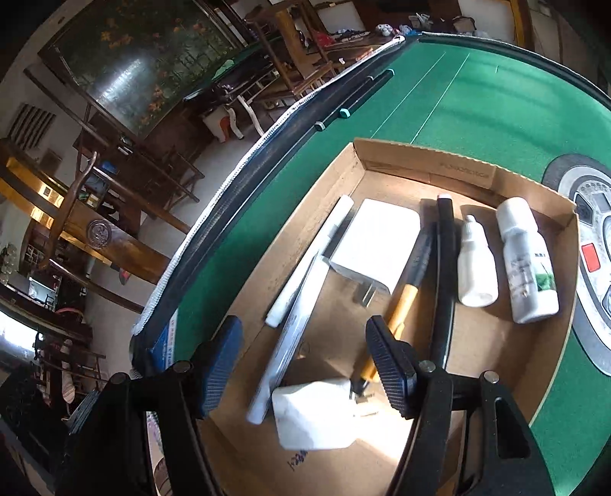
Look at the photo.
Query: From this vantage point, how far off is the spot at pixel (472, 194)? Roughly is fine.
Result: I'd estimate 6 in.
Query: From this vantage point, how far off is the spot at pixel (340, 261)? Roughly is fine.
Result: I'd estimate 6 in.
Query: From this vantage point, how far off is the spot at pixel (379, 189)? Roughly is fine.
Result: I'd estimate 8 in.
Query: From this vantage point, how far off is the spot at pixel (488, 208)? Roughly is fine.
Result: I'd estimate 5 in.
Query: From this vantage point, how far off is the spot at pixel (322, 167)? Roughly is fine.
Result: I'd estimate 10 in.
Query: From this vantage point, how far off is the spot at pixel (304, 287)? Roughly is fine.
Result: I'd estimate 7 in.
